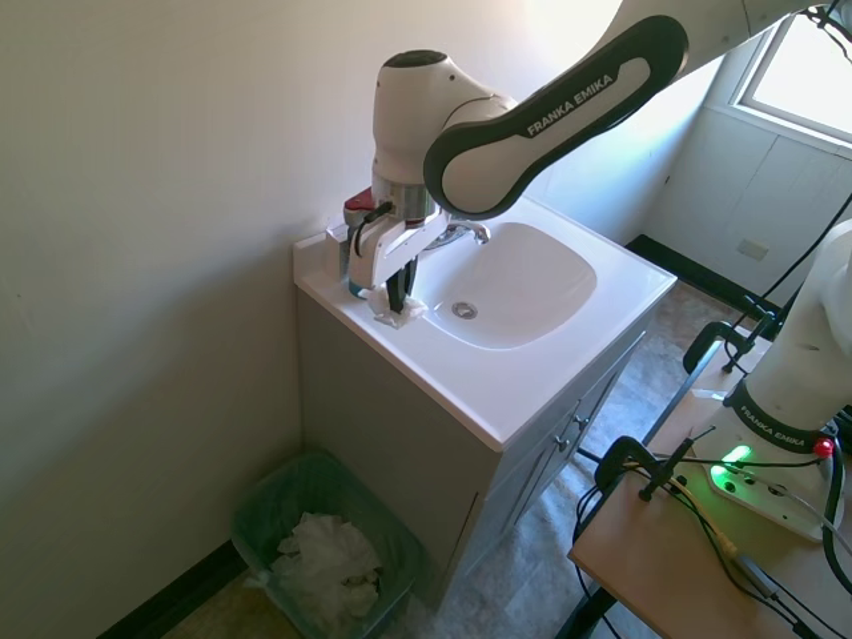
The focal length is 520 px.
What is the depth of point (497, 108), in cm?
55.6
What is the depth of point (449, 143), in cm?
50.3
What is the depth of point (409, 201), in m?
0.629
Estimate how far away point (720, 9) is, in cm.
44.3
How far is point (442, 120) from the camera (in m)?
0.582
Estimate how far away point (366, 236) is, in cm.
62.0
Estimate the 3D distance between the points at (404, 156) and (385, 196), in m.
0.058
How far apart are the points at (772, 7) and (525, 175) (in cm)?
24.5
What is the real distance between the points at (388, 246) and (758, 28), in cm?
42.6
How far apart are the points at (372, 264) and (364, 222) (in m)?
0.051
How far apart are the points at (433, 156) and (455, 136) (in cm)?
3.1
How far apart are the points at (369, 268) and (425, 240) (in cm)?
12.7
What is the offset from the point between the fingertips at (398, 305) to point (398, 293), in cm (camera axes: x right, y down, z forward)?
0.2, -1.6, -3.5
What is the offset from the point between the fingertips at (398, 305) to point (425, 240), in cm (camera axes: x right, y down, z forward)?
4.0, -8.9, -5.8
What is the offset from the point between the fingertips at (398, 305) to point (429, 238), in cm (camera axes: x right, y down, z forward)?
4.6, -9.3, -4.8
